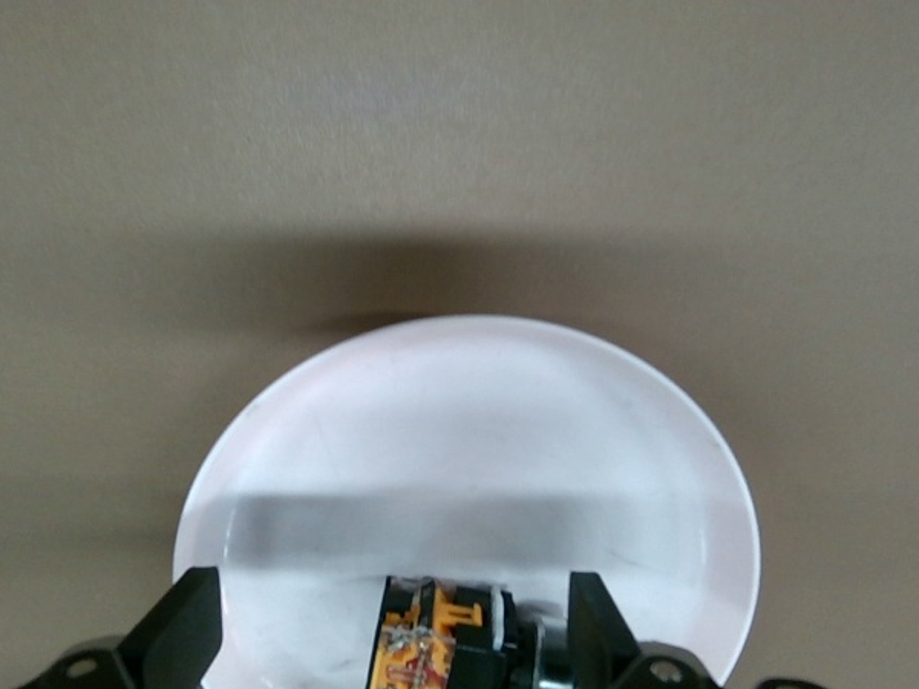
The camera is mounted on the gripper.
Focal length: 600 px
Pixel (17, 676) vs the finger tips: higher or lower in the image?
lower
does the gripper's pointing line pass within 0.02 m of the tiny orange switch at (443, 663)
no
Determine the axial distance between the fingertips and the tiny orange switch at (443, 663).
~1.2 cm
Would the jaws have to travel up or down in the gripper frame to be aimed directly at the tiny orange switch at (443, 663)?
down
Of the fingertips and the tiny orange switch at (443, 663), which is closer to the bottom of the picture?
the tiny orange switch at (443, 663)
